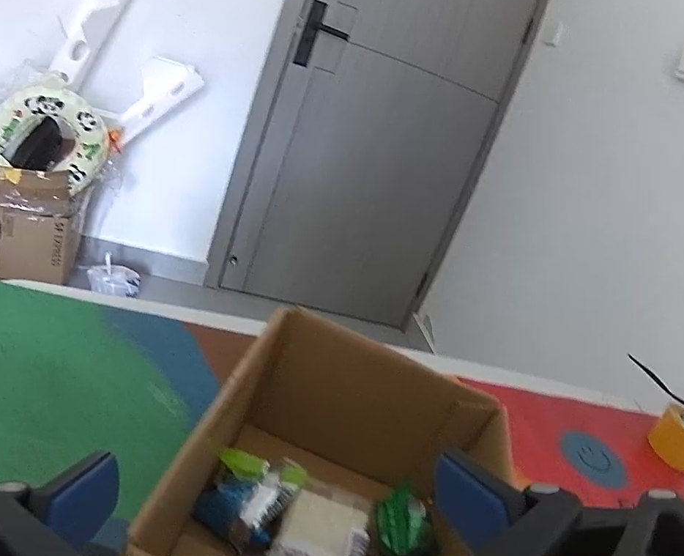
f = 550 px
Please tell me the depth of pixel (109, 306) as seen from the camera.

45.2 centimeters

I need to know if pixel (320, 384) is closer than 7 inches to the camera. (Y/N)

N

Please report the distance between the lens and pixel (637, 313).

116.7 centimeters

